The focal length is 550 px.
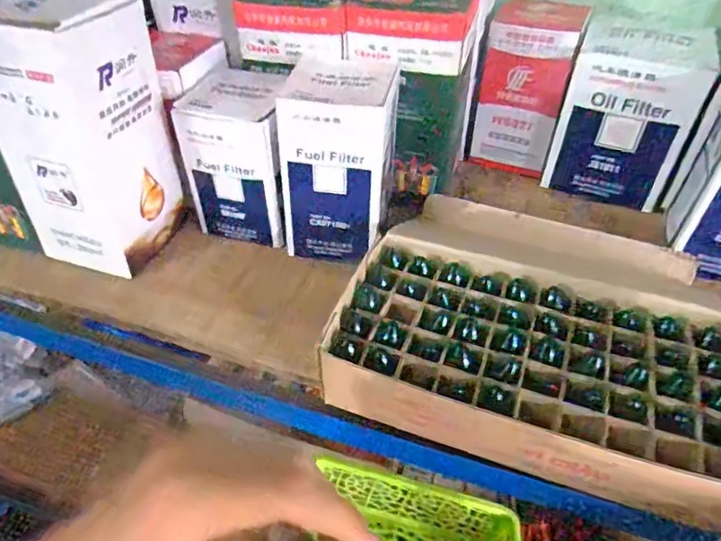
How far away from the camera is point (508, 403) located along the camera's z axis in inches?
13.48

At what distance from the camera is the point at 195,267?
0.51 m

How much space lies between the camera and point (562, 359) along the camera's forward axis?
36.8 cm

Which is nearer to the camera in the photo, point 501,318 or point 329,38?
point 501,318

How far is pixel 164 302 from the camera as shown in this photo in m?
0.48

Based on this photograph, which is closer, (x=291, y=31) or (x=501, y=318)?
(x=501, y=318)

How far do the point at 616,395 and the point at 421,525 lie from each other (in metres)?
0.51

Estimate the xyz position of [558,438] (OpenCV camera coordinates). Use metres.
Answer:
(0.116, 0.099, 0.331)

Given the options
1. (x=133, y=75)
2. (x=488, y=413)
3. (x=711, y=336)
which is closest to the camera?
(x=488, y=413)

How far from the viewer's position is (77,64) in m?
0.38

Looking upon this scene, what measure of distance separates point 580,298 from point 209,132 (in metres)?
0.32

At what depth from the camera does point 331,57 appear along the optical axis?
471 mm

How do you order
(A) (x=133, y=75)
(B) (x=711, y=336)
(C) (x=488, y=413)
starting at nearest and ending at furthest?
(C) (x=488, y=413) → (B) (x=711, y=336) → (A) (x=133, y=75)

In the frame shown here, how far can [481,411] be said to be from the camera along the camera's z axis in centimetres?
34.6

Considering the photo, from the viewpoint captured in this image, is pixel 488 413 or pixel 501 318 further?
pixel 501 318

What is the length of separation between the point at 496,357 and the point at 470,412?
4.3 centimetres

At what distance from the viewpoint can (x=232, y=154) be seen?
46.3cm

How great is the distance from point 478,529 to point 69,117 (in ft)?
2.29

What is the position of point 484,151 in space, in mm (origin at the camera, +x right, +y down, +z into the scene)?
(137, -132, 617)

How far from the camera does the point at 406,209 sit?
53.5 cm

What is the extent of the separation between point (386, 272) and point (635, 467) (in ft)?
0.67

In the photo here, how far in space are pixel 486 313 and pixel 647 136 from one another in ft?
0.87

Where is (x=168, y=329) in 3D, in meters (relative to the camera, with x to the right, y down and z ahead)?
(-0.165, 0.051, 0.465)
